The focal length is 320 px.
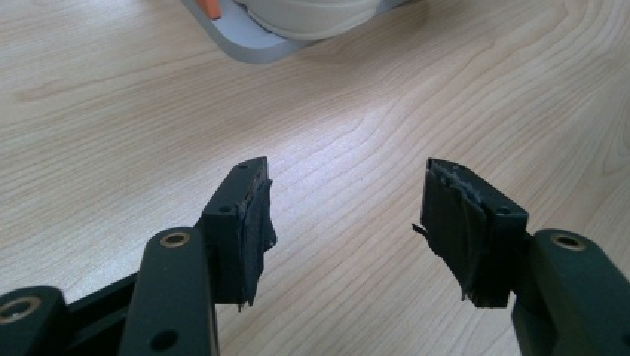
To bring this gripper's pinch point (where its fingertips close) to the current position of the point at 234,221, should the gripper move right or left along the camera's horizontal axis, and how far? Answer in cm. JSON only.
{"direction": "left", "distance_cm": 2.8}

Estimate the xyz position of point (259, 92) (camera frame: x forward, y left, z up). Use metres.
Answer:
(0.185, 0.032, 0.049)

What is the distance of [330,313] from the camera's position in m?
0.146

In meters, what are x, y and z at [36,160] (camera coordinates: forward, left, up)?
(0.140, 0.122, 0.008)

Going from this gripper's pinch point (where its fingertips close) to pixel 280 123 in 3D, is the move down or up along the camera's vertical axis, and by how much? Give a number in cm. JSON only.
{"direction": "up", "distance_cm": 3.2}

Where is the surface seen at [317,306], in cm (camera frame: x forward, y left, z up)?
(14.6, -0.1, -5.8)

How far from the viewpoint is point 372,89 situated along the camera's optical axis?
8.22 inches

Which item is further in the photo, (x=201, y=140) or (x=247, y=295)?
(x=201, y=140)

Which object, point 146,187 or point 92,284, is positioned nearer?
point 92,284

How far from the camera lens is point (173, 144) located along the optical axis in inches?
6.27

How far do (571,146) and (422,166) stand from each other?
0.439ft

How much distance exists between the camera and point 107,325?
0.063 meters

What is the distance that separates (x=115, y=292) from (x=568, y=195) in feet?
0.853

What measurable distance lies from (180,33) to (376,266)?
172 mm

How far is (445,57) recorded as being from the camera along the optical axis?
0.792 feet

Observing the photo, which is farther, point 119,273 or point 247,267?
point 119,273

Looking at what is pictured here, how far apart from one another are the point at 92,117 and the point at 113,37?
0.053 metres

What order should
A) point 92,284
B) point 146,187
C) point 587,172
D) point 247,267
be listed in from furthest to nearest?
point 587,172
point 146,187
point 92,284
point 247,267

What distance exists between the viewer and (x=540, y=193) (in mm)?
210

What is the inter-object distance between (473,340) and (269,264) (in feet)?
0.352

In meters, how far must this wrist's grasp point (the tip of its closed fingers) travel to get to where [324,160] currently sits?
0.067

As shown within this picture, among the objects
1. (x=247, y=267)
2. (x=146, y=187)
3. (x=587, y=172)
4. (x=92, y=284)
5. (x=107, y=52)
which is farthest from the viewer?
(x=587, y=172)

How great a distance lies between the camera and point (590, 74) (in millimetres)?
284

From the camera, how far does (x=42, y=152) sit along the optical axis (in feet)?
0.467

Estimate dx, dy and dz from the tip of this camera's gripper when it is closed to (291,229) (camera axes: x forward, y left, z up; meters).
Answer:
(0.046, 0.021, -0.023)

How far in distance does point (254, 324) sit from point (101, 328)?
0.083 metres

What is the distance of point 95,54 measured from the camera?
169 mm
